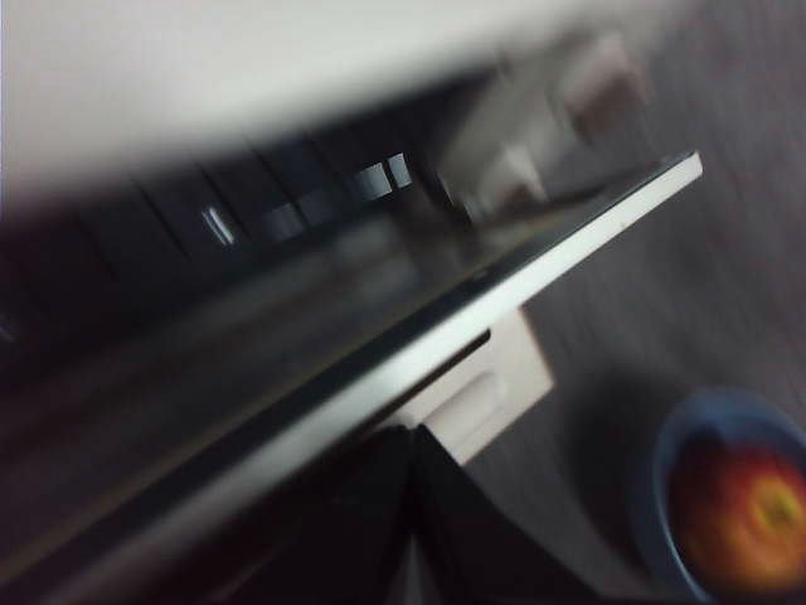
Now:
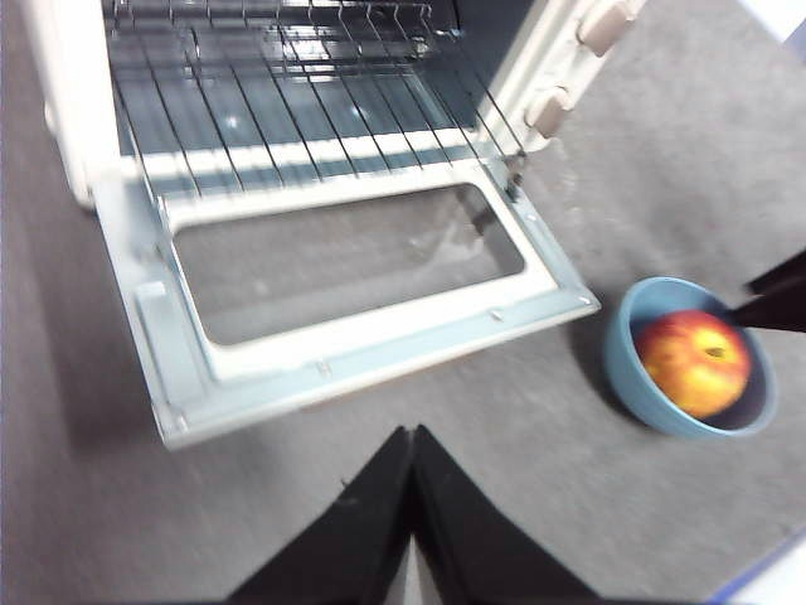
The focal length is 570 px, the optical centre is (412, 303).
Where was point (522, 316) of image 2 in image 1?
hidden
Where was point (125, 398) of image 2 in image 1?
out of view
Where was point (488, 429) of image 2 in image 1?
out of view
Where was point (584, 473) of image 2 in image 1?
out of view
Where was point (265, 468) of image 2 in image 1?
out of view
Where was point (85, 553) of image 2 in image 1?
out of view
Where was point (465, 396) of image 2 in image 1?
out of view
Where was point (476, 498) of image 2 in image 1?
on the gripper
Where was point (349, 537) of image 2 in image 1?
on the gripper
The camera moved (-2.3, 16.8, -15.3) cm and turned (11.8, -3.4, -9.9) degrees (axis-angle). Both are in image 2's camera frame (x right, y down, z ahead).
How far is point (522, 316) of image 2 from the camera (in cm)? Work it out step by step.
In image 1: hidden, so can't triangulate
Estimated depth ≈ 38.2 cm
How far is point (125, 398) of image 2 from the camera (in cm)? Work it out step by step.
In image 1: out of view, so can't triangulate
Estimated depth ≈ 31.5 cm
